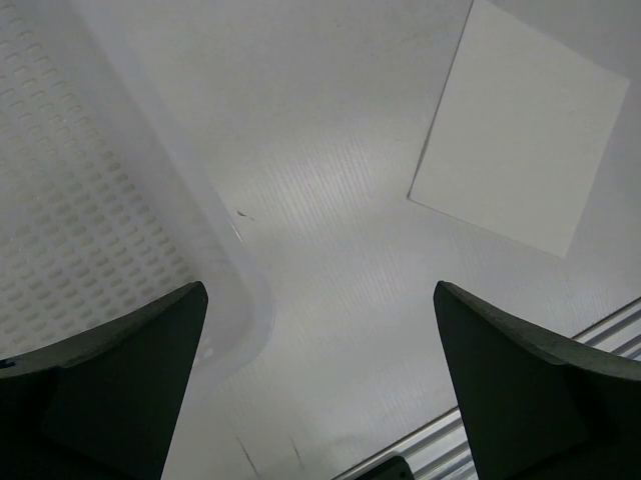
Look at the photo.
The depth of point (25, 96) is 10.9 inches.
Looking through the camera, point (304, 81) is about 12.9 inches away.
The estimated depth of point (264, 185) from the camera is 12.9 inches.
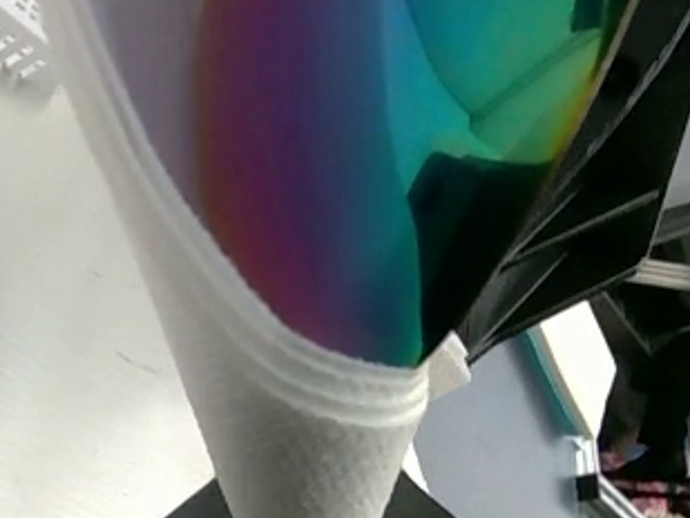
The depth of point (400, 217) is 3.0 inches.
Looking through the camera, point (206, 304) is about 2.7 inches away.
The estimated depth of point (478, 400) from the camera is 31.6 inches.
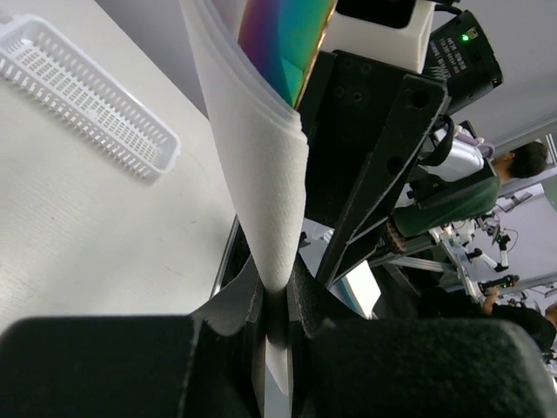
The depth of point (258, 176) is 3.3 inches.
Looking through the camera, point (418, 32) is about 6.7 inches away.
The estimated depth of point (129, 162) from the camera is 21.1 inches.
